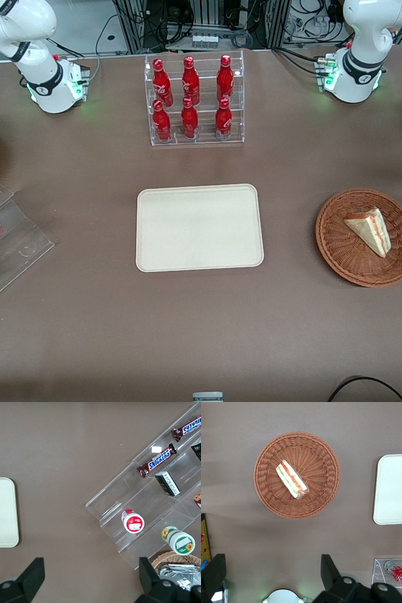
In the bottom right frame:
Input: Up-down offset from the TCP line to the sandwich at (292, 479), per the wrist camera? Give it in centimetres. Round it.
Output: up 7
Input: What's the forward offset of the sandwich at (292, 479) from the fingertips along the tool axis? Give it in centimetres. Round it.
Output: 37
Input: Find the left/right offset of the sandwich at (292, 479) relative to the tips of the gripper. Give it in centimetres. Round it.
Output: right 3
